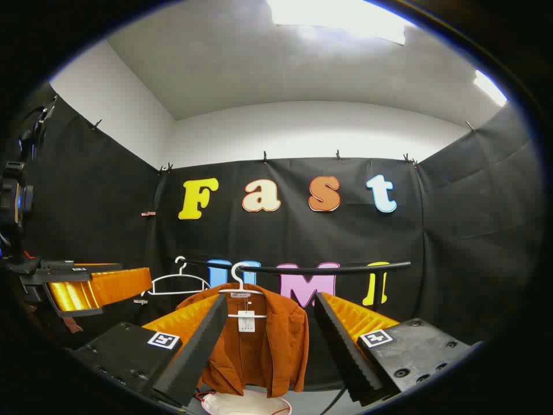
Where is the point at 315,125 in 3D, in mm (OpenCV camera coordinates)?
(465, -1074, 1914)

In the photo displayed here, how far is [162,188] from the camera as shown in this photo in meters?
1.188

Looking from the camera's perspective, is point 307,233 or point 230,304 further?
point 307,233

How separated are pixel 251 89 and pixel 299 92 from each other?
0.633 metres

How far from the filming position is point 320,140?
5.917 ft

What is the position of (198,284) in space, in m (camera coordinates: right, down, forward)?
(-0.442, 0.497, 0.896)

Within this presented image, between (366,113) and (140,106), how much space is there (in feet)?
9.562

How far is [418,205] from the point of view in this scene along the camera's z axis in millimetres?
1001

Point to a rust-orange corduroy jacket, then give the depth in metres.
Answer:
[258, 342], 0.401 metres

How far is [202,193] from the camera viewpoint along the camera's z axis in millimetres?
1143

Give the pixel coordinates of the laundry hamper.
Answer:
(245, 404)

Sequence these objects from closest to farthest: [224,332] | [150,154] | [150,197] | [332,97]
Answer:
[224,332] < [150,197] < [150,154] < [332,97]

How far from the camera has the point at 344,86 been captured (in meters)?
1.848

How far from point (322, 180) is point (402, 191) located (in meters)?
0.592

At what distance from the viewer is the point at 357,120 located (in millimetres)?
1949

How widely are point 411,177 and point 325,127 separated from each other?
3.975ft

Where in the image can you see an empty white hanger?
(180, 282)

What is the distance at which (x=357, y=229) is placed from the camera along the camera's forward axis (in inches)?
38.33

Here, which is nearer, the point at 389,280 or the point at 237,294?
the point at 237,294

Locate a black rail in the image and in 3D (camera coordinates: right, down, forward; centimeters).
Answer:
[336, 270], at (11.3, 13.2, 31.0)

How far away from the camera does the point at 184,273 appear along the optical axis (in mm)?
914
